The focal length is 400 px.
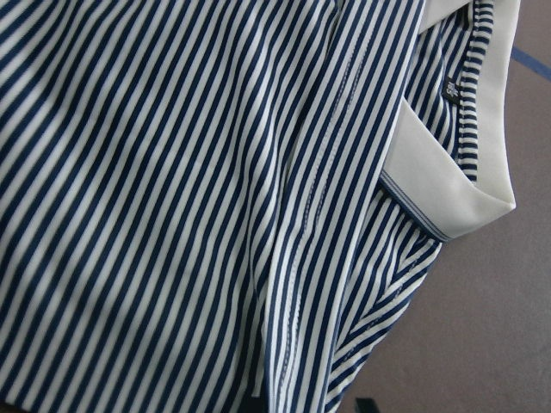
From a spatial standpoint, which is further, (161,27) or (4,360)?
(161,27)

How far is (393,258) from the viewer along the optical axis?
0.690 feet

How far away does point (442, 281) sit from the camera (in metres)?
0.218

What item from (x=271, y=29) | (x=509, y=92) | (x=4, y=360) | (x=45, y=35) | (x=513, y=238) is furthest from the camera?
(x=509, y=92)

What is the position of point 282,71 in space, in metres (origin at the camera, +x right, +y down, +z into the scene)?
(0.003, -0.070, 0.208)

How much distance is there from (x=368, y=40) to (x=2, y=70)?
177 millimetres

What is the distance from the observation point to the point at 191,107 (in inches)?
7.51

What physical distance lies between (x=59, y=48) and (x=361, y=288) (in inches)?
7.13

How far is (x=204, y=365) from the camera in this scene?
0.550 ft

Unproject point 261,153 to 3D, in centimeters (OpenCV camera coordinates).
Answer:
(-0.7, -2.4, 18.7)

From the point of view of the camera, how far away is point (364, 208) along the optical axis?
0.646 feet

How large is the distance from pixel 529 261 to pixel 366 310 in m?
0.115

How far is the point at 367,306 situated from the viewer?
0.198 metres

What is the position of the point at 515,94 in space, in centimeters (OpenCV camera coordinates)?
(15.7, -7.3, 26.1)

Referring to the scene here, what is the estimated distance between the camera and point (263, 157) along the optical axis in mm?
187

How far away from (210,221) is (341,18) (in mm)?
132

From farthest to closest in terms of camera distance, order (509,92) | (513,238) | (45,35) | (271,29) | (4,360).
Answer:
(509,92) > (513,238) > (271,29) > (45,35) > (4,360)

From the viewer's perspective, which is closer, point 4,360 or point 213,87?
point 4,360

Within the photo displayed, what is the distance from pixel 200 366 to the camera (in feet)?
0.549

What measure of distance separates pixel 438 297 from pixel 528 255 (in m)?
0.070

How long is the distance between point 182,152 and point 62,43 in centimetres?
7.3

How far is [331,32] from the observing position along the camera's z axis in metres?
0.215

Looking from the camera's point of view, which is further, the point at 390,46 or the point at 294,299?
the point at 390,46
